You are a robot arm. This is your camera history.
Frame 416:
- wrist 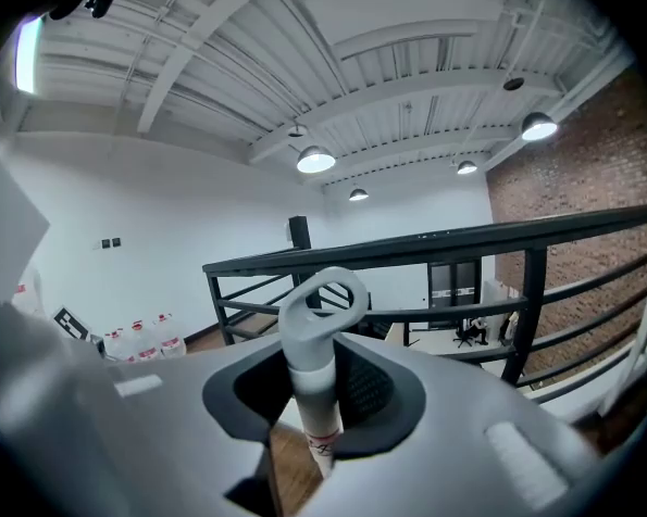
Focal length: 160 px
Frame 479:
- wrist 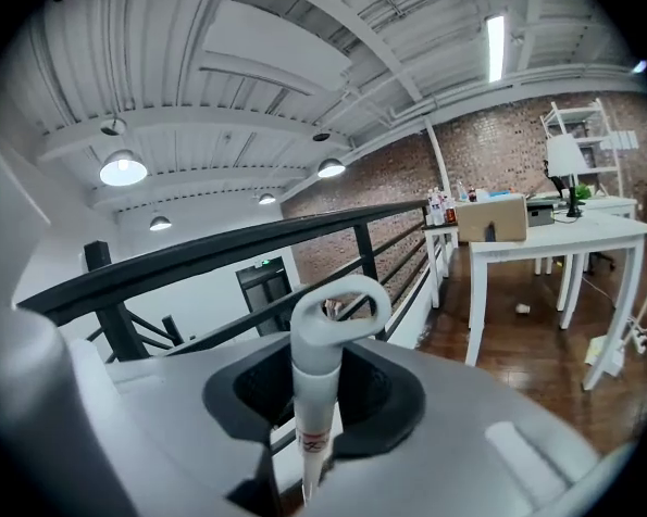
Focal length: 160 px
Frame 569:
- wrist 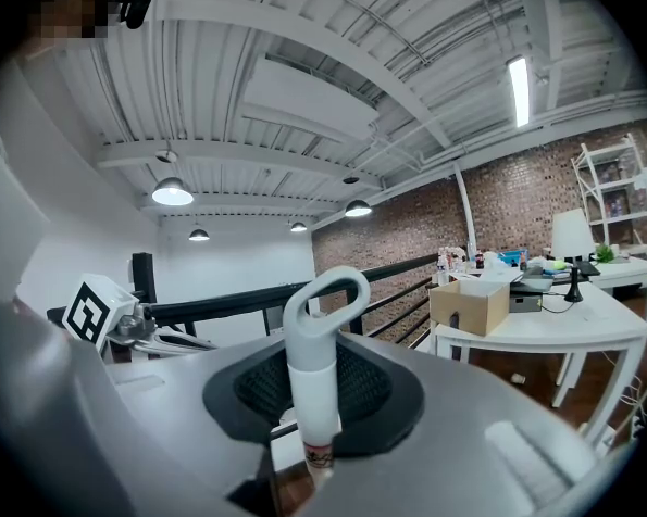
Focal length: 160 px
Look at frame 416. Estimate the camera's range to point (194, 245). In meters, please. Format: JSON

{"result_m": 1.83}

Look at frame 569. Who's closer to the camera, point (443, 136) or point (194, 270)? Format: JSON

{"result": "point (443, 136)"}

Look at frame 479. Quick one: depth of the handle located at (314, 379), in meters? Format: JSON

{"result_m": 0.07}

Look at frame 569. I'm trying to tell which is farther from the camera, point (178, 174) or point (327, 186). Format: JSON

{"result": "point (327, 186)"}

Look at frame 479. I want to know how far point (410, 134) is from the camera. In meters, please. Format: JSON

{"result_m": 2.59}

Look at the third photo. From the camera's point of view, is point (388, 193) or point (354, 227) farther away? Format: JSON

{"result": "point (354, 227)"}

